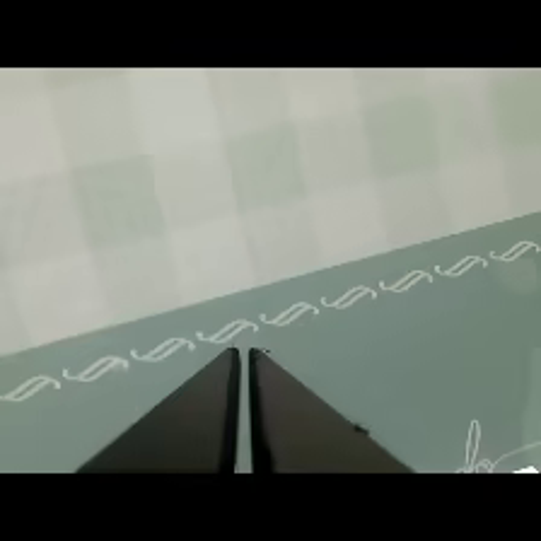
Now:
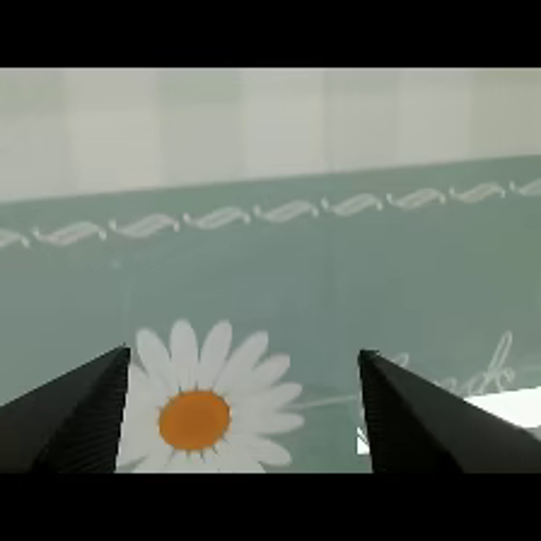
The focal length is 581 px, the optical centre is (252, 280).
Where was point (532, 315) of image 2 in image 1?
[496, 401]
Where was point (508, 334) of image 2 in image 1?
[475, 423]
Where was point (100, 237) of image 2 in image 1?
[55, 387]
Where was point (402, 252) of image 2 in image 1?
[352, 358]
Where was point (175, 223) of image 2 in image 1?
[124, 361]
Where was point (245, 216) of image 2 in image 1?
[192, 346]
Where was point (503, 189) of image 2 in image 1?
[439, 285]
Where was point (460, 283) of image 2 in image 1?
[416, 380]
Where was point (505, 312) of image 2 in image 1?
[469, 402]
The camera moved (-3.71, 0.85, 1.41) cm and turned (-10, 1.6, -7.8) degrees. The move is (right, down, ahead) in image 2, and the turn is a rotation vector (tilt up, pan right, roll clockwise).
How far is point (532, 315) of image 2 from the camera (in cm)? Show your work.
Same point in image 1: (496, 401)
Lens distortion: small
Without the rotation = (496, 401) rotated by (10, -1.6, 7.8) degrees = (460, 327)
Disparity in x = 460 - 532 = -72 px
Pixels from centre = 460 - 252 = 208 px
Depth = (focal length * move right - pixels from centre * move ahead) / disparity = (581 * (-3.71) - 208 * 1.41) / (-72) = (-2155.51 - 293.28) / (-72) = -2448.79 / (-72) = 34.0 cm
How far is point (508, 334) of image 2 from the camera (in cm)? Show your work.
Same point in image 1: (475, 423)
Lens distortion: small
Without the rotation = (475, 423) rotated by (10, -1.6, 7.8) degrees = (436, 345)
Disparity in x = 436 - 508 = -72 px
Pixels from centre = 436 - 252 = 184 px
Depth = (focal length * move right - pixels from centre * move ahead) / disparity = (581 * (-3.71) - 184 * 1.41) / (-72) = (-2155.51 - 259.44) / (-72) = -2414.95 / (-72) = 33.5 cm
